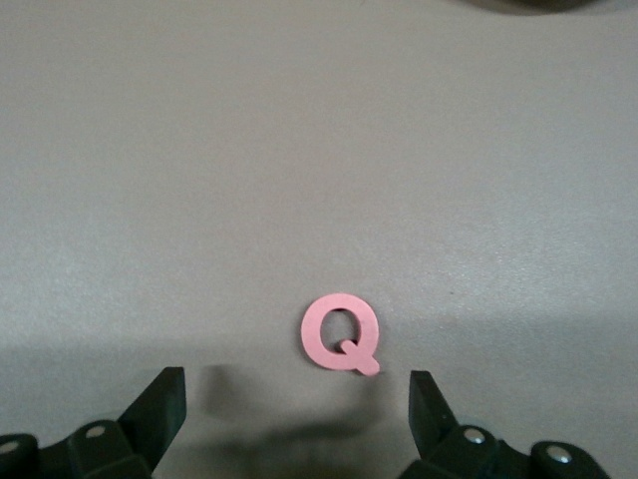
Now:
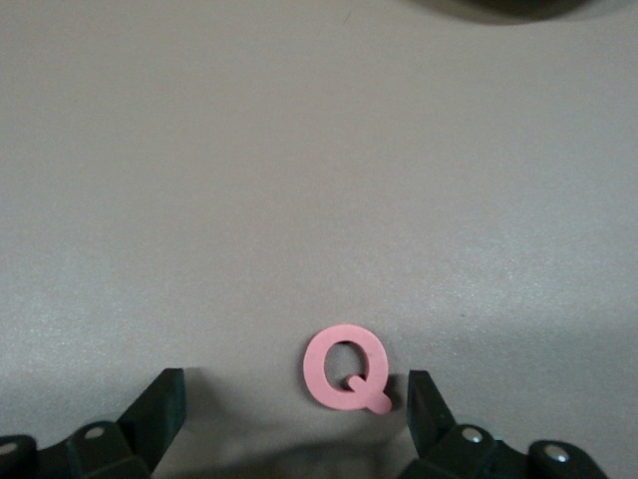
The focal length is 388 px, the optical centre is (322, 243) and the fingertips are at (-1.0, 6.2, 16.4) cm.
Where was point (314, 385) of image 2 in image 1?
[310, 346]
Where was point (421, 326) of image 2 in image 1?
[412, 300]
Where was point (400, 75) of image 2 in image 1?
[411, 60]
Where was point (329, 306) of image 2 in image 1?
[328, 276]
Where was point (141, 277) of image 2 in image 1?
[156, 238]
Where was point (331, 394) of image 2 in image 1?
[325, 355]
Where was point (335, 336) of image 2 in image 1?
[332, 304]
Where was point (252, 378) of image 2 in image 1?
[254, 336]
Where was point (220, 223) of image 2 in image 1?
[232, 192]
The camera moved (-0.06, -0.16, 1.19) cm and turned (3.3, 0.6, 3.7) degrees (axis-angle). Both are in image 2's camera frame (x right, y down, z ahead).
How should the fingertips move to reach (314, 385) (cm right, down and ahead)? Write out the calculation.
In image 1: (310, 346)
Lens distortion: small
Corrected for the turn = (310, 346) rotated by (-3.3, -0.6, -3.7) degrees = (313, 371)
Disparity in y = 371 - 385 = -14 px
Pixels from centre = 371 - 243 = 128 px
Depth = (focal length * move down - pixels from centre * move ahead) / disparity = (388 * (-0.16) - 128 * 1.19) / (-14) = (-62.08 - 152.32) / (-14) = -214.4 / (-14) = 15.3 cm
Right of the camera = (x - centre x) * depth / focal length = (314 - 322) * 15.3 / 388 = -0.3 cm
Down from the camera = (y - centre y) * depth / focal length = (385 - 243) * 15.3 / 388 = 5.6 cm
Offset = (right, down, depth) - fingertips = (-0.3, 5.6, 15.3) - (-1.0, 6.2, 16.4) = (0.7, -0.6, -1.1) cm
Between the fingers? yes
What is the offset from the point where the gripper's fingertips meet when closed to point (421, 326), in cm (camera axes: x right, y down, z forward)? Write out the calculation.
In image 1: (412, 300)
Lens distortion: small
Corrected for the turn = (412, 300) rotated by (-3.3, -0.6, -3.7) degrees = (413, 317)
Disparity in y = 317 - 326 = -9 px, too small to triangulate
Estimated depth ~ 16.0 cm
Right of the camera = (x - centre x) * depth / focal length = (421 - 322) * 16.0 / 388 = 4.1 cm
Down from the camera = (y - centre y) * depth / focal length = (326 - 243) * 16.0 / 388 = 3.4 cm
Offset = (right, down, depth) - fingertips = (4.1, 3.4, 16.0) - (-1.0, 6.2, 16.4) = (5.1, -2.8, -0.4) cm
Between the fingers? no
